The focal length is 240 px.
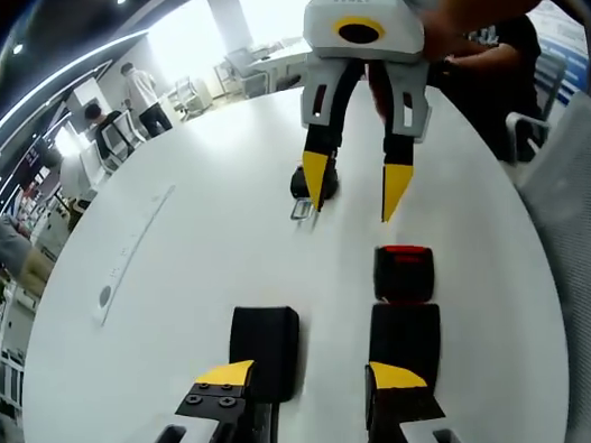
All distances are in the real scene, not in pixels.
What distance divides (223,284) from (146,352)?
127 millimetres

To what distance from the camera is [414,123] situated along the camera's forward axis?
0.489ft

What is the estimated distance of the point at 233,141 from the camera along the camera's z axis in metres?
0.46

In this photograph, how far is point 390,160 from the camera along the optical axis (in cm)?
16.2

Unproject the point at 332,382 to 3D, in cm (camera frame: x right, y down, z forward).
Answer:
(2.6, 11.8, 14.5)

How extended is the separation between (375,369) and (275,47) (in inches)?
167.75

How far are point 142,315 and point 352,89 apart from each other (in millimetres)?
329

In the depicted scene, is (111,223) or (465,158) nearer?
(465,158)

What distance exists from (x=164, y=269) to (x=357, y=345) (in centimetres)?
24.7

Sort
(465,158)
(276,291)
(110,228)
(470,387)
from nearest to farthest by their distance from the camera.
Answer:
(470,387)
(276,291)
(465,158)
(110,228)

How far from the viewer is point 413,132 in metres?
0.15

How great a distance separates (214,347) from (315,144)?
19.6cm

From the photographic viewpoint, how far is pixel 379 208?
24.2 cm

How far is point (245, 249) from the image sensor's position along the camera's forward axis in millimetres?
254

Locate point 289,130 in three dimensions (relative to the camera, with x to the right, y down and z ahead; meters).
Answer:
(-0.012, -0.168, 0.417)

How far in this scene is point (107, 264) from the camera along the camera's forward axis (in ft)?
1.07

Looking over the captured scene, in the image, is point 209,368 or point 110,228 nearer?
point 209,368

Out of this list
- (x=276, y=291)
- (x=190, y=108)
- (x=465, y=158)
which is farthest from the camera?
(x=190, y=108)

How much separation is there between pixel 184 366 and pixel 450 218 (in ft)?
1.00

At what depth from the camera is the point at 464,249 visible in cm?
18.3

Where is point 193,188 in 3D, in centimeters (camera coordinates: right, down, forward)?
(-17.2, -5.8, 37.5)

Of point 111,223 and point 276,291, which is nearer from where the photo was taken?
point 276,291

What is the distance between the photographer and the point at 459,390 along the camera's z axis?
0.11 metres
